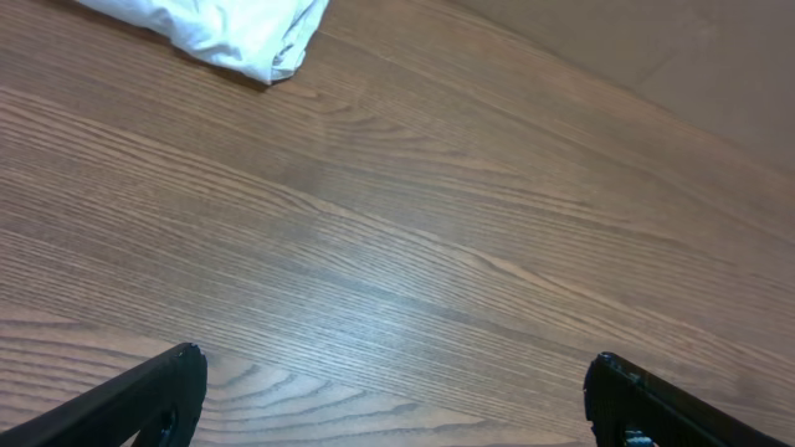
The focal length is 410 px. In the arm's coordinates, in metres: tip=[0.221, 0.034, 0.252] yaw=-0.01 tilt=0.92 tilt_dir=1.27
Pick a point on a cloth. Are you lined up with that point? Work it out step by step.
Cloth: pixel (246, 35)
Going straight down, the gripper lands at: (280, 388)
Gap right in the image: about -0.074 m
Gap up in the image: about 0.311 m
Image right, in the arm's axes = (cos(yaw), sin(yaw)) = (cos(-0.01), sin(-0.01)) = (1.000, -0.010)
Image up, in the arm's axes = (-sin(yaw), cos(yaw)) = (0.010, 1.000)
Move = gap right * image right + gap up * image up = -0.074 * (1.000, -0.010) + 0.311 * (0.010, 1.000) = (-0.071, 0.312) m
Goal = tip + move = (0.221, 0.034) + (-0.071, 0.312) = (0.150, 0.346) m
Distance to move = sqrt((-0.071)^2 + 0.312^2) = 0.320 m
Lined up (within 0.02 m)? 0.320 >= 0.02, so no
